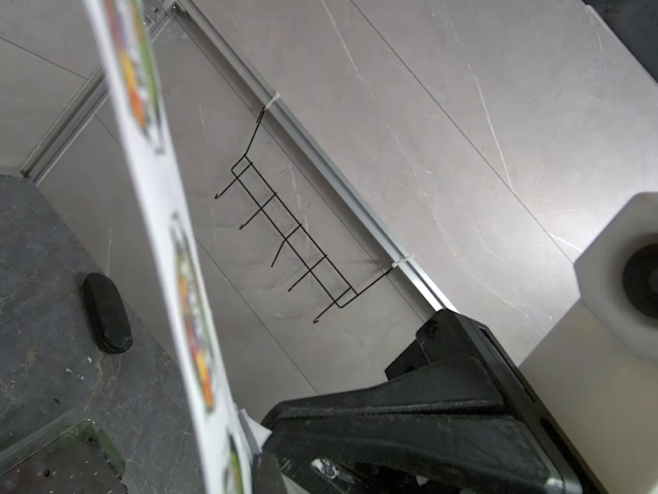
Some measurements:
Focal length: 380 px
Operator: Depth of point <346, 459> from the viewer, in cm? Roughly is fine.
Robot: 11 cm
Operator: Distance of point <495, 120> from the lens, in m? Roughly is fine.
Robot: 0.76 m
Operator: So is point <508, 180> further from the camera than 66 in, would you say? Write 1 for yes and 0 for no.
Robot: 0
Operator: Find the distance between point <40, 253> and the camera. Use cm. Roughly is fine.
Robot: 59 cm
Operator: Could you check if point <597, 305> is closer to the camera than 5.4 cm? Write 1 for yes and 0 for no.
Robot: 0
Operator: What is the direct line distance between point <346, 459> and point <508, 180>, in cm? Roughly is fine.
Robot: 74 cm
